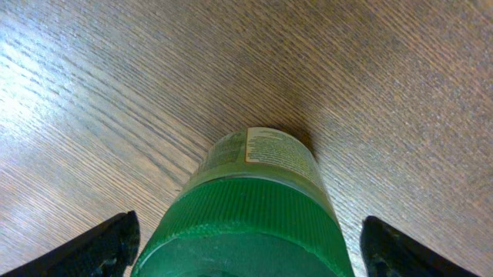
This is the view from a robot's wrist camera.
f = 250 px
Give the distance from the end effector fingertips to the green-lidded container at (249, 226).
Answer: 3.5 centimeters
